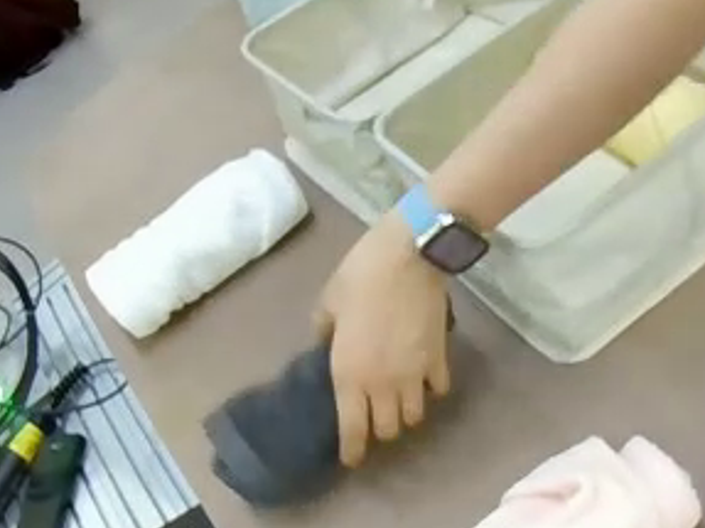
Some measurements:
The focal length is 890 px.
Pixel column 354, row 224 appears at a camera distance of 84 centimetres.
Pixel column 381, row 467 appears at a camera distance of 66 centimetres.
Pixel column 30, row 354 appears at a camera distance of 108 centimetres.
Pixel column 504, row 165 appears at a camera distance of 54 centimetres.
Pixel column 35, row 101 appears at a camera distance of 322 centimetres.
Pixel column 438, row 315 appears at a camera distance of 60 centimetres.
